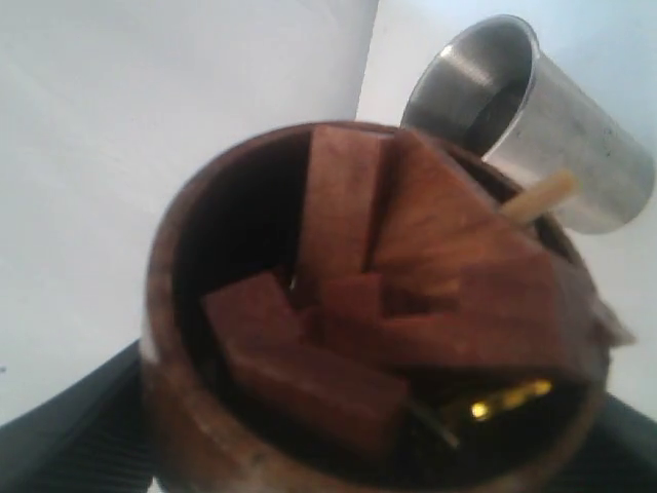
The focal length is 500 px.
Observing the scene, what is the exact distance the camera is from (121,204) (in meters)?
0.465

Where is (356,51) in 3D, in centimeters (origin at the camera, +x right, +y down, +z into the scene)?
(3.6, -20.9, 61.7)

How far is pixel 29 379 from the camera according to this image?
0.417m

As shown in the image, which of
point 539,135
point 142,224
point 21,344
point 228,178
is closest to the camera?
point 228,178

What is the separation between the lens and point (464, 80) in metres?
0.266

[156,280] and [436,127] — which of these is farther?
[436,127]

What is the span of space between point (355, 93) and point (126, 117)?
0.268 meters

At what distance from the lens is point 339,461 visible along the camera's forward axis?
69 mm

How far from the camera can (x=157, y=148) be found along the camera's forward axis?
484 millimetres

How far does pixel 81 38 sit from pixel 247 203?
1.443 ft

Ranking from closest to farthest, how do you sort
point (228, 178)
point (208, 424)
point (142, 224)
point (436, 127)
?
1. point (208, 424)
2. point (228, 178)
3. point (436, 127)
4. point (142, 224)

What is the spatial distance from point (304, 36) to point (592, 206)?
0.411 metres

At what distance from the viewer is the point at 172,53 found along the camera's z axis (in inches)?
19.61

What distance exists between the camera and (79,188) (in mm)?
448

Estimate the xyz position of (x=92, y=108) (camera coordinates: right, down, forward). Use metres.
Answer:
(-0.210, -0.103, 0.457)

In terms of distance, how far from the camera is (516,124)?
206 millimetres

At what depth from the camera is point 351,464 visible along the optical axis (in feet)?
0.226

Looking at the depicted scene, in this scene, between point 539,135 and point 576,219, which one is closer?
point 539,135

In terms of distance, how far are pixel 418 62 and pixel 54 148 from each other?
0.345 m

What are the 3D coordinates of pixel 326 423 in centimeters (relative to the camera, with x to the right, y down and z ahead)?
(0.0, 2.7, 6.7)

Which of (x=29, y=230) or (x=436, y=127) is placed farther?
(x=29, y=230)

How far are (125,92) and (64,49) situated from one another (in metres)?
0.059

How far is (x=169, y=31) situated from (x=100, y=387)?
485mm
